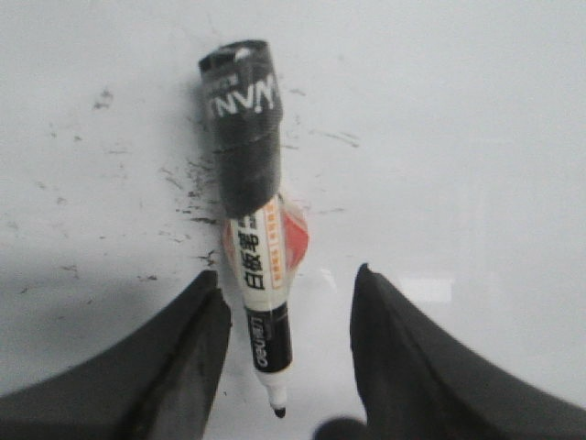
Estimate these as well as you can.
Between the spot at x=299, y=45 and the spot at x=509, y=207, which is at greater depth? Reply in plain English.
Answer:
The spot at x=509, y=207.
Depth of the spot at x=412, y=38 from the viewer? Reply in plain English.
Answer:
It's 13.3 cm away.
Is the spot at x=549, y=390 in front of the spot at x=534, y=152, as seen from the camera? (yes/no)
Answer:
No
